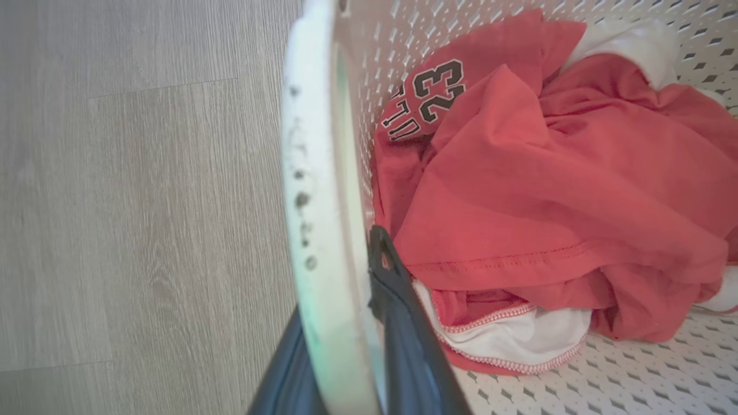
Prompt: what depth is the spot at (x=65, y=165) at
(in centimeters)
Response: Estimated at 32.3 cm.

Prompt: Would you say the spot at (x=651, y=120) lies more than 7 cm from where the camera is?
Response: Yes

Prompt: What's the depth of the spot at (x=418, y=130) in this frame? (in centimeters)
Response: Estimated at 17.7 cm.

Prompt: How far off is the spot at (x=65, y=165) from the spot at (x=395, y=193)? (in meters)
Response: Just about 0.412 m.

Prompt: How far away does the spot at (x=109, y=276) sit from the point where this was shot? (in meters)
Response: It's 0.314 m away.

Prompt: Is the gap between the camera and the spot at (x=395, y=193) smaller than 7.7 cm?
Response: No

